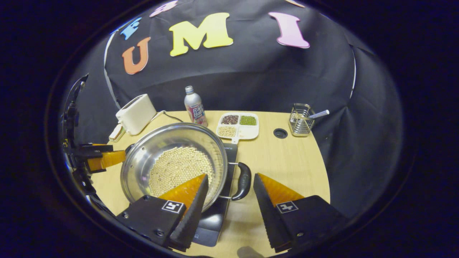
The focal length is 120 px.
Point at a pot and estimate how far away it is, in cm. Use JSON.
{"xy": [180, 134], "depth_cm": 28.4}
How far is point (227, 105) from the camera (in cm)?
64.6
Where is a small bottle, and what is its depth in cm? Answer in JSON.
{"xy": [193, 103], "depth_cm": 38.7}
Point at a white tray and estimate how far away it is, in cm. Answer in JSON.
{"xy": [246, 131], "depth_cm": 42.1}
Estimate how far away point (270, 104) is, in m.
0.602
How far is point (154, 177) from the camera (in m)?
0.231
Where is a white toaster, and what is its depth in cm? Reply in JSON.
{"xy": [136, 114], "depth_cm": 45.0}
